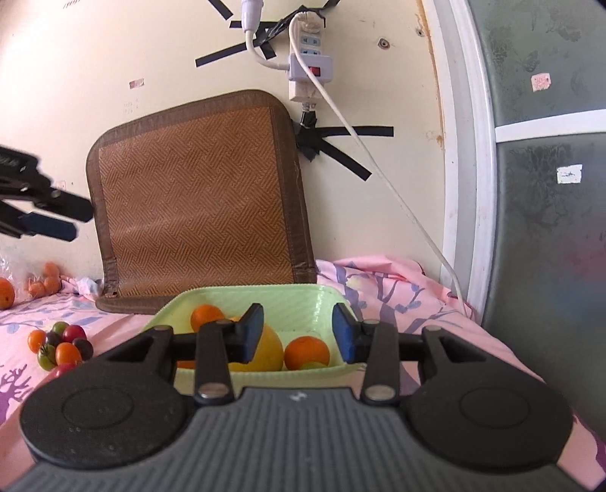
What's the depth of the spot at pixel <446, 78> in this frame? Answer in a sentence. -> The distance between the camera and the spot at pixel <446, 78> comes out to 38.9 centimeters.
Which of the spot at pixel <216, 222> and the spot at pixel <127, 325> is at the greater distance from the camera? Answer in a sentence. -> When the spot at pixel <216, 222> and the spot at pixel <127, 325> are compared by camera distance, the farther is the spot at pixel <216, 222>.
Which of the spot at pixel <349, 111> or the spot at pixel <488, 161> is the shorter distance from the camera? Answer in a sentence. -> Of the spot at pixel <349, 111> and the spot at pixel <488, 161>, the one in front from the camera's view is the spot at pixel <488, 161>.
Estimate depth: the spot at pixel <187, 158>. Answer in a sentence. -> The z-distance from the camera to the spot at pixel <187, 158> is 41.4 centimeters.
What's the distance to the spot at pixel <241, 275> from the camera position? Answer in a sentence. -> The distance between the camera and the spot at pixel <241, 275> comes out to 44.0 centimeters.
